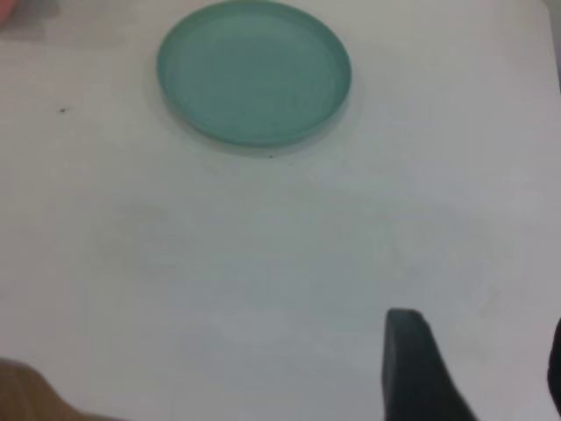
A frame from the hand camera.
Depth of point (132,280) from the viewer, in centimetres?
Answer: ~45.3 cm
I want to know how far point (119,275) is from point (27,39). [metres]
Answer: ~0.308 m
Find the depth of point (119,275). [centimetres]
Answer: ~45.4 cm
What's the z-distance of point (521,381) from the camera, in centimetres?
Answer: ~43.3 cm
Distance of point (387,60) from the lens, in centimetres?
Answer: ~61.0 cm
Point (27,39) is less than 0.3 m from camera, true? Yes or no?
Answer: no
